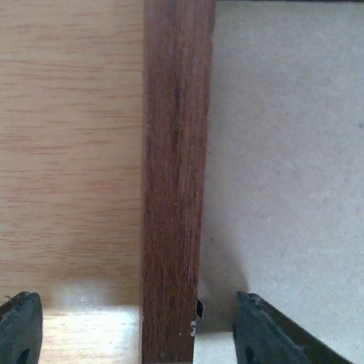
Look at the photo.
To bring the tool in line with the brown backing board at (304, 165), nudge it right.
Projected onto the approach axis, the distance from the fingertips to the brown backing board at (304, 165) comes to 1.3 cm.
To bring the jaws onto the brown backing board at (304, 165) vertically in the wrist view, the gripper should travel 4.1 cm up.
